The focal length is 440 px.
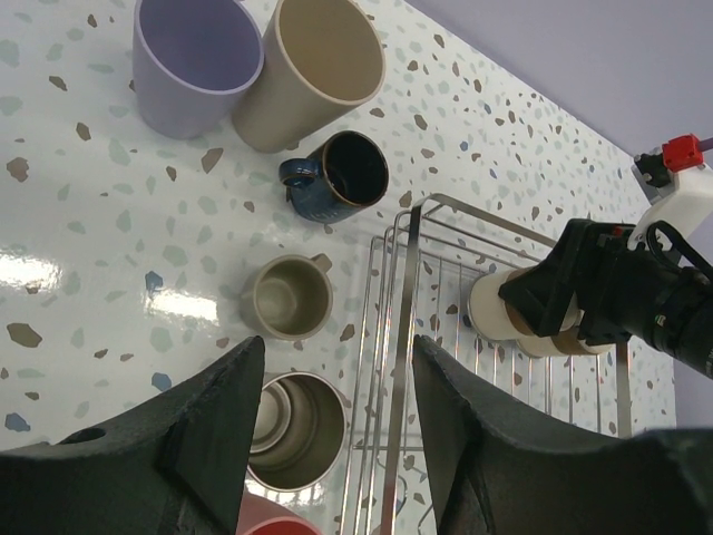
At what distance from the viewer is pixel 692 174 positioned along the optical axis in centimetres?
29.7

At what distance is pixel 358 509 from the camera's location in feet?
1.281

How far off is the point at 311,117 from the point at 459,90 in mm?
312

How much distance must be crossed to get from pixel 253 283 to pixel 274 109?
0.129 m

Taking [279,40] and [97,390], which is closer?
[279,40]

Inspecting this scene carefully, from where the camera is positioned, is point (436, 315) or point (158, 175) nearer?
point (158, 175)

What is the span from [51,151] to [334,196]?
20.4 centimetres

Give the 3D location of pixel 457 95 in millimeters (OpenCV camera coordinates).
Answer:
(119, -224, 550)

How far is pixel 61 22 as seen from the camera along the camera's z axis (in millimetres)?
321

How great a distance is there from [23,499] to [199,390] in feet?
0.166

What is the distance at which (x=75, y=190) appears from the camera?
1.018 ft

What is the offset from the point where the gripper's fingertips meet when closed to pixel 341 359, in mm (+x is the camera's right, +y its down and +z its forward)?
(-13, 58, 260)

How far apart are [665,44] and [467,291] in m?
0.415

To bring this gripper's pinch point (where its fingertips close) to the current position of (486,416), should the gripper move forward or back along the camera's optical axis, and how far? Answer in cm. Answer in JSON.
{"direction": "back", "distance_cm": 6.8}

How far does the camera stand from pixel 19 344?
281mm

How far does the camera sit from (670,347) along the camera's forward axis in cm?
28.9

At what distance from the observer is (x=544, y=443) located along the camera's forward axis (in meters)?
0.062

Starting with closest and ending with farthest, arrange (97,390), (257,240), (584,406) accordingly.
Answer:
(97,390) → (257,240) → (584,406)

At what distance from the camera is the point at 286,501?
361 millimetres

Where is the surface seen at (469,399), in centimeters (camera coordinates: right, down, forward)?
(2.2, 2.6, 8.9)

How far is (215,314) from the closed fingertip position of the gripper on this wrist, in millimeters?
232

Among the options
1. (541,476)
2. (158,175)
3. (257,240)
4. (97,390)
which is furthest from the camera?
(257,240)

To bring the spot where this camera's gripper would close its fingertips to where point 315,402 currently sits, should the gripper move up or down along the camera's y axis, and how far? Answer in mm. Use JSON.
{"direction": "down", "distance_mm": 77}

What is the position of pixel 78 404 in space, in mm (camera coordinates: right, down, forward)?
(-195, 91, 294)

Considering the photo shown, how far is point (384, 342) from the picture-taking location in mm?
435

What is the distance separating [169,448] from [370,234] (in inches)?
15.09

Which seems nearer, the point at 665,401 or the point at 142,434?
the point at 142,434
